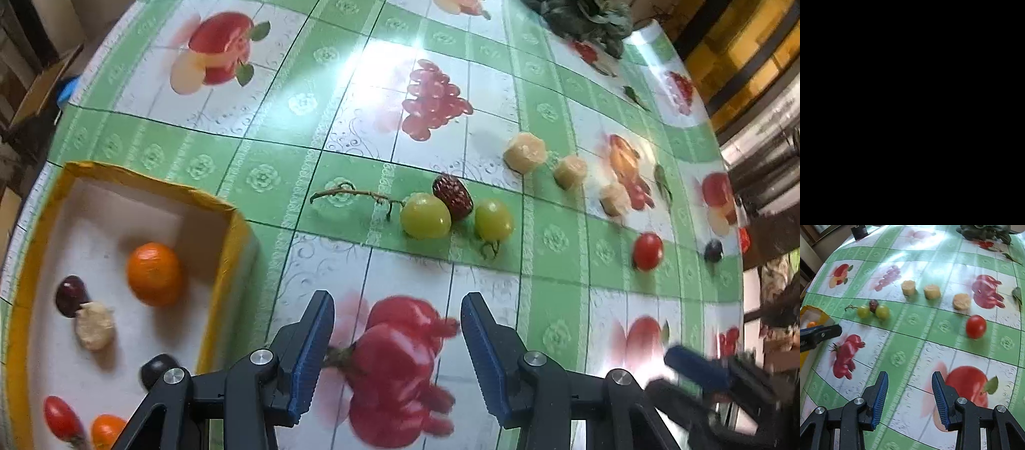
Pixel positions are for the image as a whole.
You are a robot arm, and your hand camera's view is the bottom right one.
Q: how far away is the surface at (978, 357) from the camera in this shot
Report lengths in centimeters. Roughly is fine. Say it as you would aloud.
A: Seventeen centimetres.
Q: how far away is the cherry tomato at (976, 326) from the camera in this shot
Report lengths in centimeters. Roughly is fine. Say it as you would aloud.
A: Sixteen centimetres.
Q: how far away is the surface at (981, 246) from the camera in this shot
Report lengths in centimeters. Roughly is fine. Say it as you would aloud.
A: Twenty-seven centimetres.
